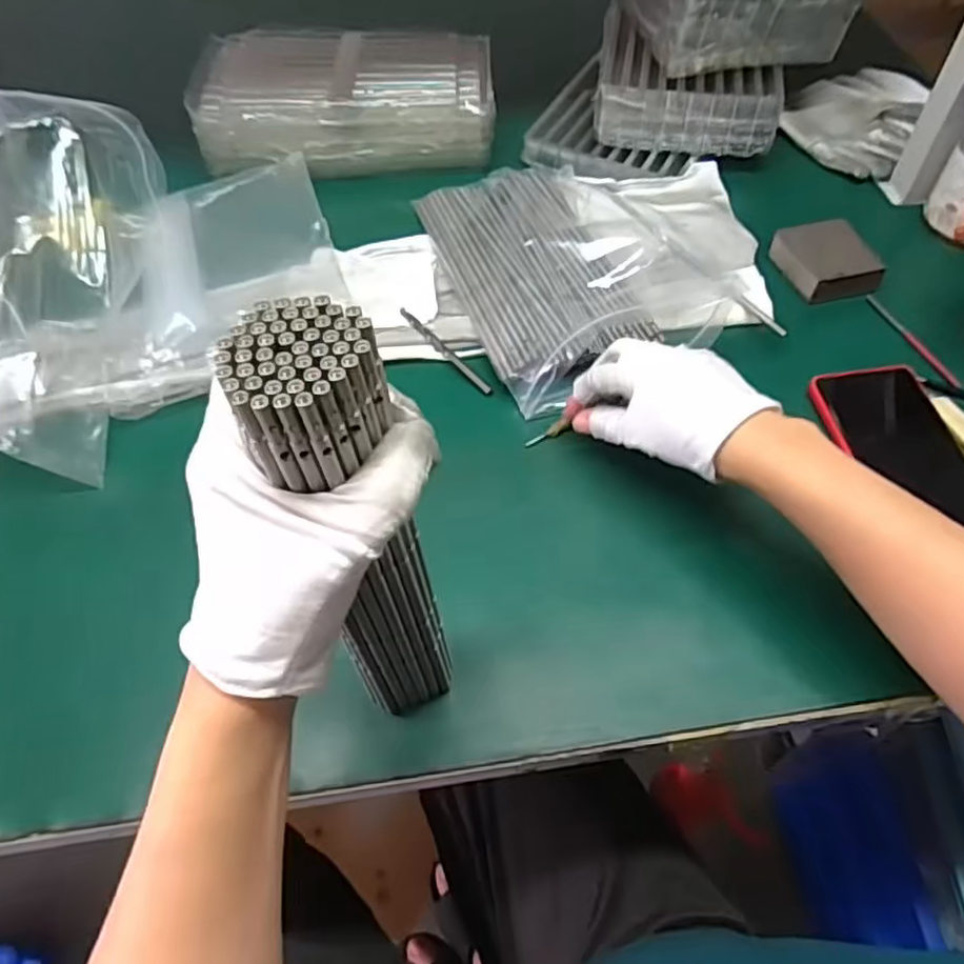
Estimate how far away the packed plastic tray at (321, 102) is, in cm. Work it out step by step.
Opposite edges: (185, 102), (495, 102)
Physical size ≈ 31.8 cm
Size in pixels = 495 − 185 = 310 px
Focal length ≈ 700 px
Distance from the camera = focal length × physical size / size in pixels = 700 × 31.8 / 310 = 71.8 cm
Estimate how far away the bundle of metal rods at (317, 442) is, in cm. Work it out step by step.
Opposite edges: (261, 302), (446, 694)
Physical size ≈ 18.2 cm
Size in pixels = √((446 − 261)² + (694 − 302)²) = 433 px
Distance from the camera = focal length × physical size / size in pixels = 700 × 18.2 / 433 = 29.4 cm
